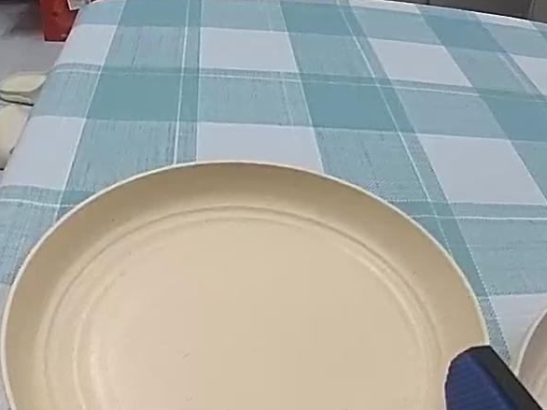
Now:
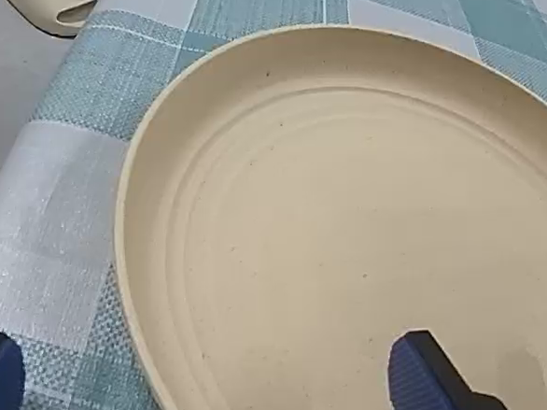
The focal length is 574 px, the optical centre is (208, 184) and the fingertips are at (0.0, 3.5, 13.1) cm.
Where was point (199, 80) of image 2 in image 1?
[57, 238]
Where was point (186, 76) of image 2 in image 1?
[47, 236]
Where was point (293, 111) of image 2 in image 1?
[139, 241]
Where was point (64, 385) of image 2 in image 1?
out of view
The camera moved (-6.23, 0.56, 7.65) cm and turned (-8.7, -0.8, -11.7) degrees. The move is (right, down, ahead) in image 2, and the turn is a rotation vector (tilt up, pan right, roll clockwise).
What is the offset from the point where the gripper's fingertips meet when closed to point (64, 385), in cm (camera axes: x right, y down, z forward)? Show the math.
Match in image 1: out of view, so can't triangulate
Estimated depth ≈ 13.2 cm
Right of the camera ≈ -3.5 cm
Down from the camera ≈ 4.9 cm
Offset = (right, down, depth) − fingertips = (-3.5, 4.9, 13.2) − (0.0, 3.5, 13.1) = (-3.5, 1.4, 0.1) cm
Between the fingers? maybe
